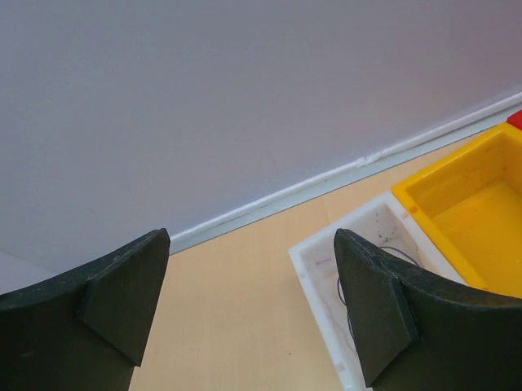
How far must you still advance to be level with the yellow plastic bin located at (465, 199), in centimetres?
13.4 centimetres
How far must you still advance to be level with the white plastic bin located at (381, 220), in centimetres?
11.2 centimetres
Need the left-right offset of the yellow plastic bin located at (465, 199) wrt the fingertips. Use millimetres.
right by 226 millimetres
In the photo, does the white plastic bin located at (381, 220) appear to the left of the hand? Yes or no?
no
